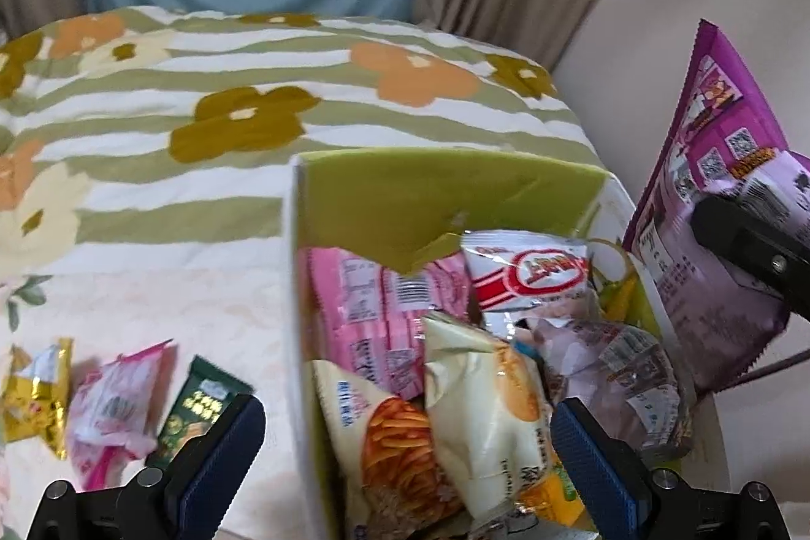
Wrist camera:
the cream cake packet at pixel (489,412) span across - 6.0 centimeters.
the cream cake packet at pixel (489,412) depth - 16.7 centimeters.
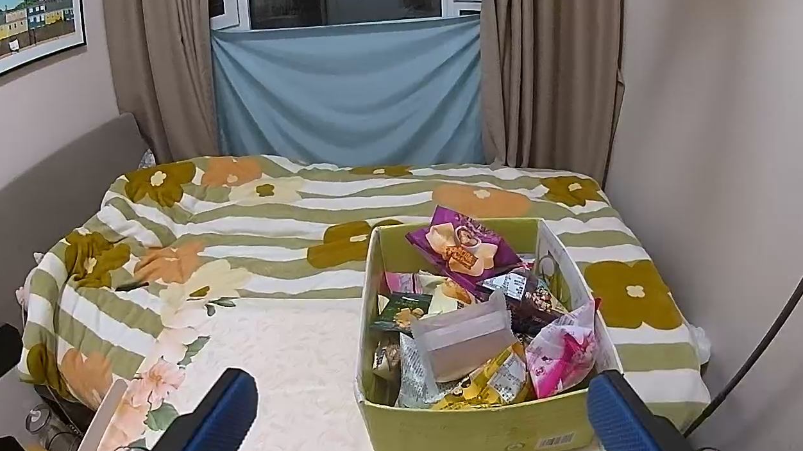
the grey-white pouch at pixel (467,341) span across - 5.9 centimeters.
the purple bag at pixel (464,251) depth - 46.6 centimeters.
